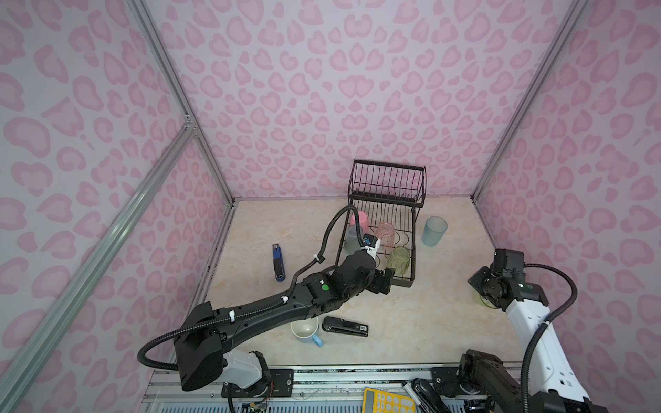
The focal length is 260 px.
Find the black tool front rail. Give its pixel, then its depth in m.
(429, 396), 0.687 m
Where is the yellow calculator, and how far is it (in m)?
(371, 397), 0.709 m
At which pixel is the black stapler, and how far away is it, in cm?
(330, 323), 80.6 cm
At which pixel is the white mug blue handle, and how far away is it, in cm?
(305, 331), 83.9 cm
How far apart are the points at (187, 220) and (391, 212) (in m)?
0.81
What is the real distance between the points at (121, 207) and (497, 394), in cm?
98.9
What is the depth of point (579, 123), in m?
0.74
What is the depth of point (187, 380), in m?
0.41
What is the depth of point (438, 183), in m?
1.21
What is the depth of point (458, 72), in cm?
85.3
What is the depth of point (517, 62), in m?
0.82
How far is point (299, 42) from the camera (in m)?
0.79
